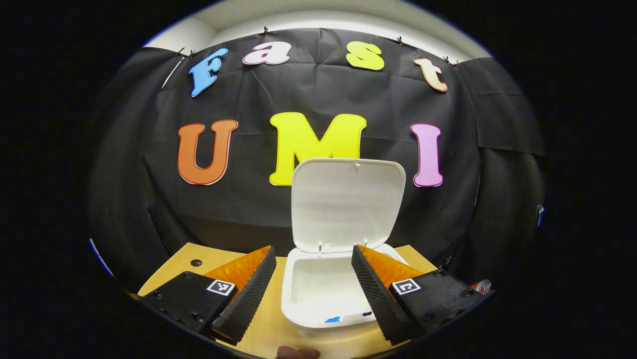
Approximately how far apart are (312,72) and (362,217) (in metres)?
0.599

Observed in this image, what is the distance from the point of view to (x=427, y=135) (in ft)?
1.677

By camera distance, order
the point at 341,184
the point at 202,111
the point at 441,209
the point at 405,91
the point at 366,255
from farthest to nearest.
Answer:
1. the point at 441,209
2. the point at 405,91
3. the point at 202,111
4. the point at 341,184
5. the point at 366,255

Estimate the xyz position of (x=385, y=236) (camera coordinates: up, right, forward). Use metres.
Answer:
(-0.118, 0.126, 0.261)

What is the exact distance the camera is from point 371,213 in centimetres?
24.1

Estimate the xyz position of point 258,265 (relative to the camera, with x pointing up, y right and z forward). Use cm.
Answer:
(-7.5, -4.7, 10.1)

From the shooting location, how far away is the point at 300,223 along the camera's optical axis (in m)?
0.234

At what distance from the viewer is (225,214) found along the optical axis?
1.614ft

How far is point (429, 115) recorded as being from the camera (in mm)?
509

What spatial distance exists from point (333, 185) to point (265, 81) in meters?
0.545

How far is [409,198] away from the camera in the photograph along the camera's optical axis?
548mm

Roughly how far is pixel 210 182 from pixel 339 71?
2.258 ft

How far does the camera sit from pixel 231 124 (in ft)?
1.528

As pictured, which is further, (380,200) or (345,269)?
(345,269)

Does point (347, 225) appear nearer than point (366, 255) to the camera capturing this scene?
No

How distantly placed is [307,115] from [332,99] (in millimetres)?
116

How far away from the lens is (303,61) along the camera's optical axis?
18.28 inches

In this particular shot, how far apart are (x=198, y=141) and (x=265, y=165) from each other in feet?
0.979

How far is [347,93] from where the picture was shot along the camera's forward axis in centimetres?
49.9

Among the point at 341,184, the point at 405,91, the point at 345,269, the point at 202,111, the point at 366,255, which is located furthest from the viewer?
the point at 405,91

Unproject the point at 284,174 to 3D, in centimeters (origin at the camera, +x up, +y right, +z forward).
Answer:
(2.4, -11.0, 51.4)

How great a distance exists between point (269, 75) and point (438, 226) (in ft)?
3.539

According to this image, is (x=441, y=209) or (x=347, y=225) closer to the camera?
(x=347, y=225)
